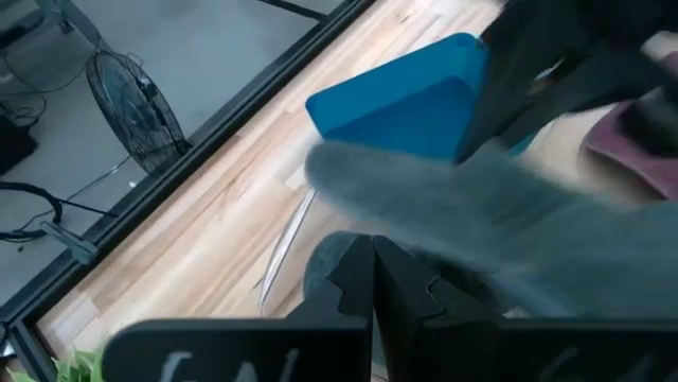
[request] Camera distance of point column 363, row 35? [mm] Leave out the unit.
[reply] 617
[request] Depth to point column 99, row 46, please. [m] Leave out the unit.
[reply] 2.35
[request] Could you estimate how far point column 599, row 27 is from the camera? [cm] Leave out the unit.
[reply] 15
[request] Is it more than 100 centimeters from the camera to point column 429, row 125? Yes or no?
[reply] no
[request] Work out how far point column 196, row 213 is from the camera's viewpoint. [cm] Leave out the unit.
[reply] 47
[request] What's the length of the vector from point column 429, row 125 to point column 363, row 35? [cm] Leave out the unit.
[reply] 24
